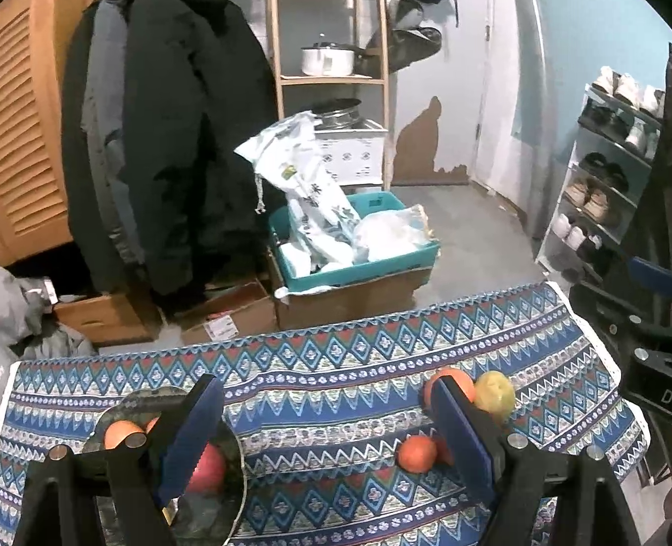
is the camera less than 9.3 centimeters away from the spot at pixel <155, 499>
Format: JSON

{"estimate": true}

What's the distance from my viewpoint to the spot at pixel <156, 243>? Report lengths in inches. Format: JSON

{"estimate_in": 20.8}

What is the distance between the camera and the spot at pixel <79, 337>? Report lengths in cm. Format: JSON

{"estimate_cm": 71.2}

